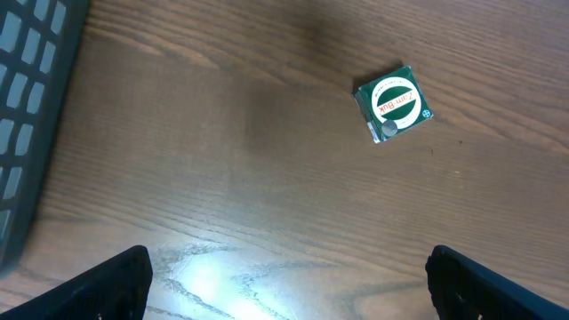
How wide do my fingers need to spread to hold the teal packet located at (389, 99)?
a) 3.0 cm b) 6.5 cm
b)
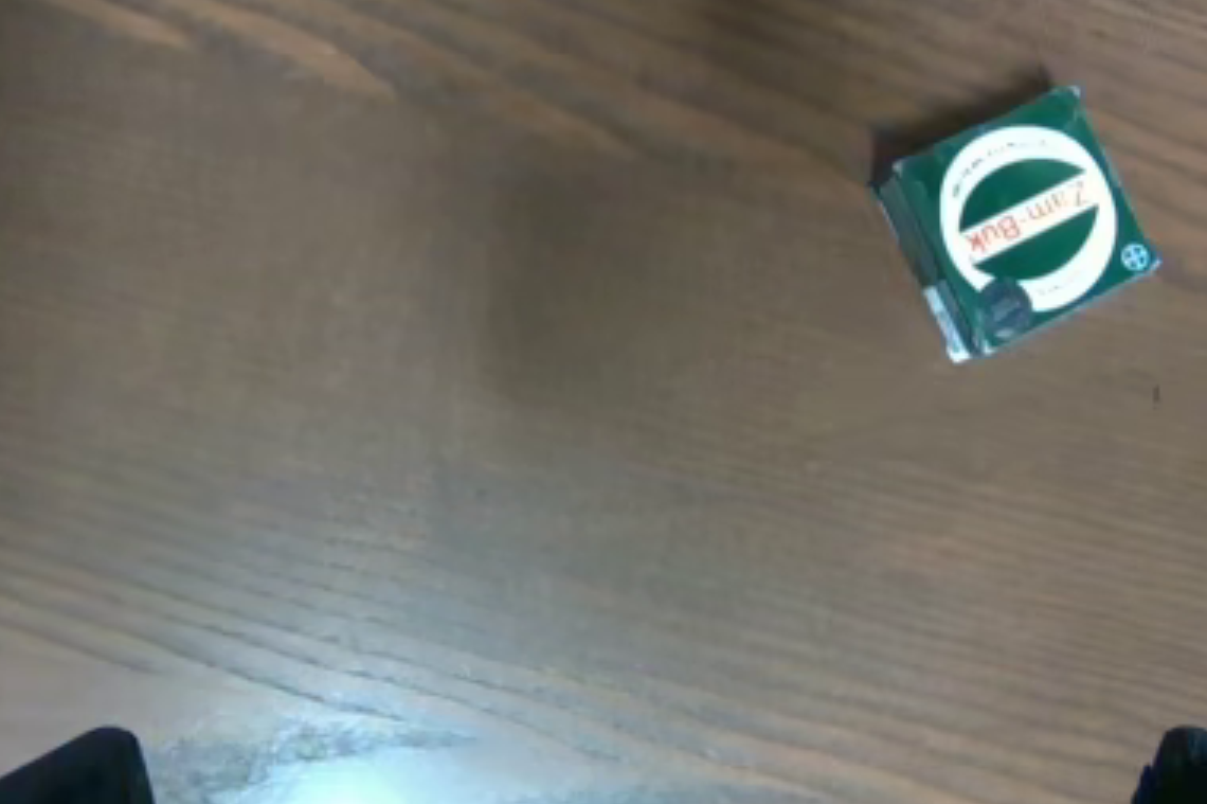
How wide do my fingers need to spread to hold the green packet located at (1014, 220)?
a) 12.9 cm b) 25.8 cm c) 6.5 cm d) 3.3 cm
c)
